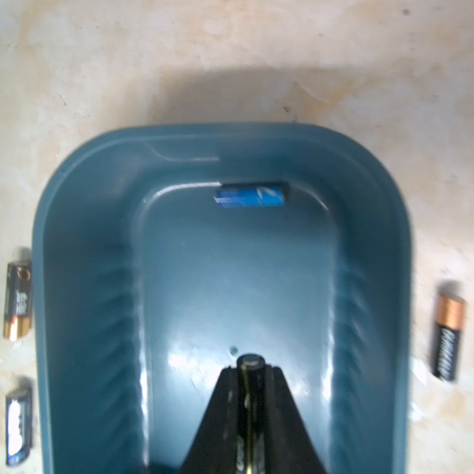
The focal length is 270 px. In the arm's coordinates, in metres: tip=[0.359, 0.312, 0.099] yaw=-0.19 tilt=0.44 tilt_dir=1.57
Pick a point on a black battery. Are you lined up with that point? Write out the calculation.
Black battery: pixel (249, 396)
Spot straight below the gripper: (252, 386)
Gap right in the picture ≈ -0.001 m
Gap up in the picture ≈ 0.004 m
Picture right, in the arm's axes = (cos(yaw), sin(yaw)) = (cos(-0.19), sin(-0.19)) = (0.982, -0.189)
Picture up, in the arm's axes = (-sin(yaw), cos(yaw)) = (0.189, 0.982)
Move = gap right * picture right + gap up * picture up = -0.001 * (0.982, -0.189) + 0.004 * (0.189, 0.982) = (0.000, 0.004) m
Target = tip + move = (0.359, 0.312) + (0.000, 0.004) = (0.359, 0.316) m
Length of the move = sqrt(0.000^2 + 0.004^2) = 0.004 m
Lined up (within 0.02 m)? 0.004 < 0.02, so yes
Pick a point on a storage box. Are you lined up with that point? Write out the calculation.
Storage box: pixel (83, 286)
Spot straight below the gripper: (252, 386)
Gap right in the picture ≈ -0.093 m
Gap up in the picture ≈ 0.021 m
Picture right, in the arm's axes = (cos(yaw), sin(yaw)) = (cos(-0.19), sin(-0.19)) = (0.982, -0.189)
Picture up, in the arm's axes = (-sin(yaw), cos(yaw)) = (0.189, 0.982)
Move = gap right * picture right + gap up * picture up = -0.093 * (0.982, -0.189) + 0.021 * (0.189, 0.982) = (-0.087, 0.038) m
Target = tip + move = (0.359, 0.312) + (-0.087, 0.038) = (0.272, 0.350) m
Length of the move = sqrt((-0.087)^2 + 0.038^2) = 0.095 m
Lined up (within 0.02 m)? 0.095 >= 0.02, so no
